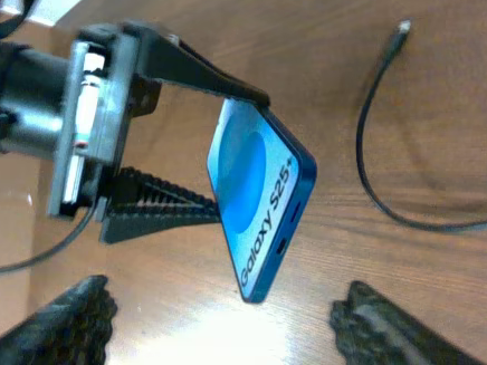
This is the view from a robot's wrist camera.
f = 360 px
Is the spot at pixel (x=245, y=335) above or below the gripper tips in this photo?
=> The spot at pixel (x=245, y=335) appears below the gripper tips in the photo.
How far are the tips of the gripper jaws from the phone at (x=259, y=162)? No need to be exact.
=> The Euclidean distance from the gripper fingertips to the phone at (x=259, y=162) is 8 centimeters.
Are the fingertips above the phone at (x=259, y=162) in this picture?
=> No.
